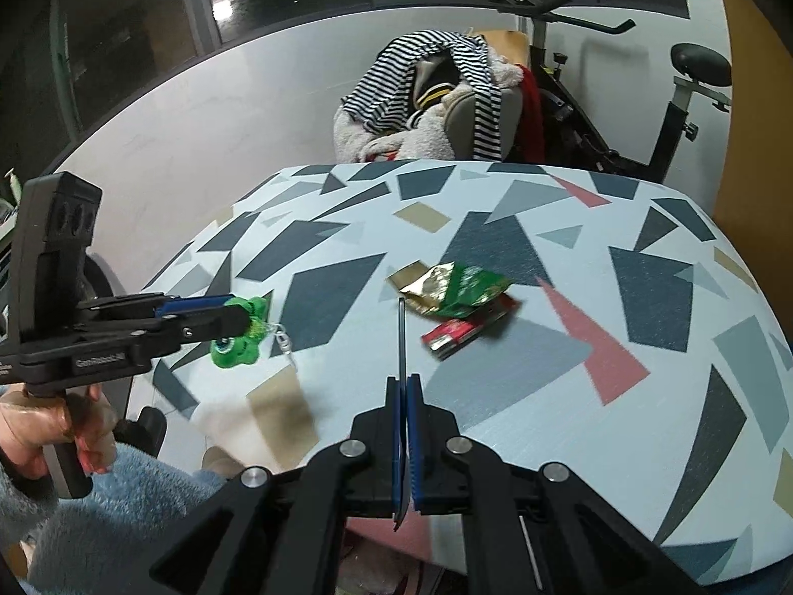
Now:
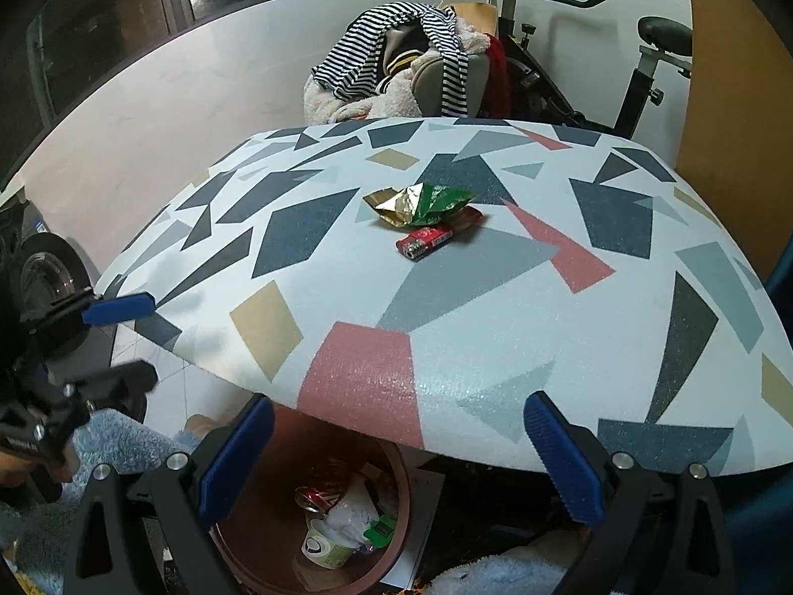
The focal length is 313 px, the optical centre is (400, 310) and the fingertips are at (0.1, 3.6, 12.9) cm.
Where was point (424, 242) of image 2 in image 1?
[452, 338]
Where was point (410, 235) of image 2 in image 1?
[437, 328]
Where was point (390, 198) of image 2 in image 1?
[418, 279]
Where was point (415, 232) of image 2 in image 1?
[442, 323]
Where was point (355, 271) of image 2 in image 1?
[376, 366]
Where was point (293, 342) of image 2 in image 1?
[311, 444]
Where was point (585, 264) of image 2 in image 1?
[620, 366]
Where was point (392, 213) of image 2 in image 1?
[418, 298]
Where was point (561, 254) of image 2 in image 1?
[595, 355]
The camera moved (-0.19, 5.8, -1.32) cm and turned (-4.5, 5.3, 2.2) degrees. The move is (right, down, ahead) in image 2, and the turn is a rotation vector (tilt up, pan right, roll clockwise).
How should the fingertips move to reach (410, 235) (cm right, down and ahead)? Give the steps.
Match in image 1: (437, 328)
Lens distortion: small
Without the rotation = (437, 328) rotated by (4.5, -5.3, -2.2) degrees = (408, 302)
Shift in y = 302 - 235 = 67 px
Pixels from centre = 302 - 310 = -8 px
Depth = (focal length * move down - pixels from centre * move ahead) / shift = (313 * 5.8 - (-8) * (-1.32)) / 67 = (1815.4 - 10.56) / 67 = 1804.84 / 67 = 26.9 cm
Right of the camera = (x - centre x) * depth / focal length = (410 - 400) * 26.9 / 313 = 0.9 cm
Down from the camera = (y - centre y) * depth / focal length = (235 - 310) * 26.9 / 313 = -6.4 cm
From the fingertips = (right, down, depth) - fingertips = (0.9, -6.4, 26.9) - (0.1, 3.6, 12.9) = (0.8, -10.0, 14.0) cm
Between the fingers? no
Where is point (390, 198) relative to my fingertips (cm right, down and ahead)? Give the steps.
Match in image 1: (418, 279)
Lens distortion: too large to triangulate
Estimated depth ~ 28.6 cm
Right of the camera ~ -0.9 cm
Down from the camera ~ -10.6 cm
From the fingertips = (right, down, depth) - fingertips = (-0.9, -10.6, 28.6) - (0.1, 3.6, 12.9) = (-1.0, -14.2, 15.7) cm
Between the fingers? no
